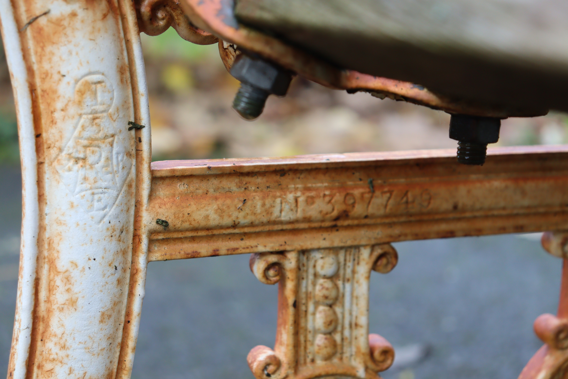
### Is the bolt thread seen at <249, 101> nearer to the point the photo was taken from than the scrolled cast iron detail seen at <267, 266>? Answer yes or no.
Yes

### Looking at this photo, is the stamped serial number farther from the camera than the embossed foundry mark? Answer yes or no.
Yes

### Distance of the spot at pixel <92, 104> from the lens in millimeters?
I'd estimate 245 millimeters.

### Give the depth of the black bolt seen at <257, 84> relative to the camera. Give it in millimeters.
That's 217 millimeters.

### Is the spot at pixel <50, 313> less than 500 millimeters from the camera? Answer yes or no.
Yes

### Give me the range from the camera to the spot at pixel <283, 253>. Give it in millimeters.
The spot at pixel <283, 253> sits about 287 millimeters away.

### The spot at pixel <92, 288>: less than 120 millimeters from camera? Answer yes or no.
No

